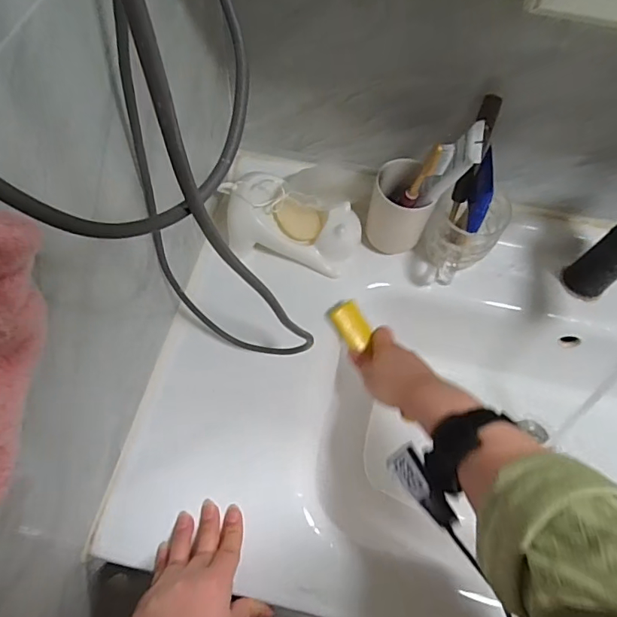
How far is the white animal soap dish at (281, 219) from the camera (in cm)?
56.0
